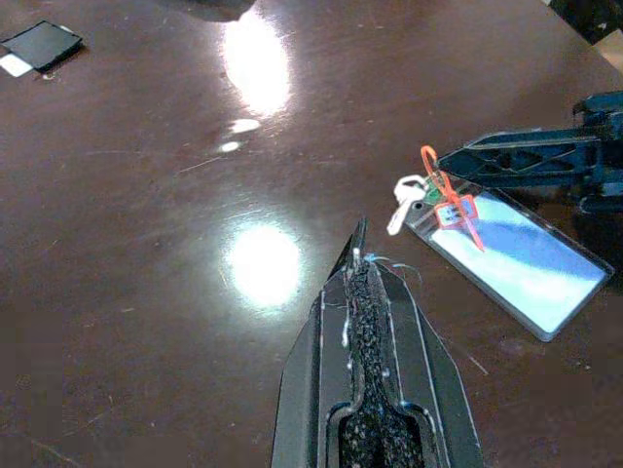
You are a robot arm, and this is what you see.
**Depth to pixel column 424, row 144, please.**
305 mm from the camera.

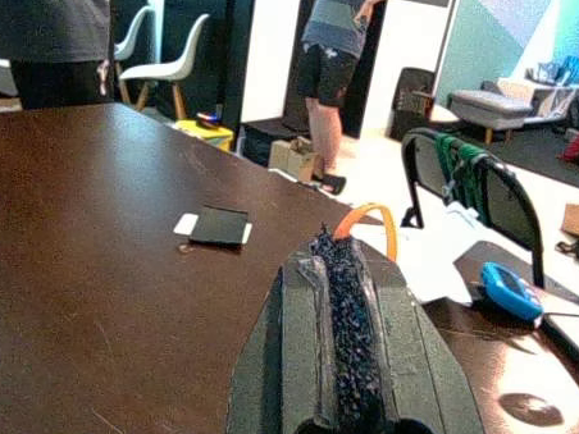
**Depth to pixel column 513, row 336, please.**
481 mm from the camera.

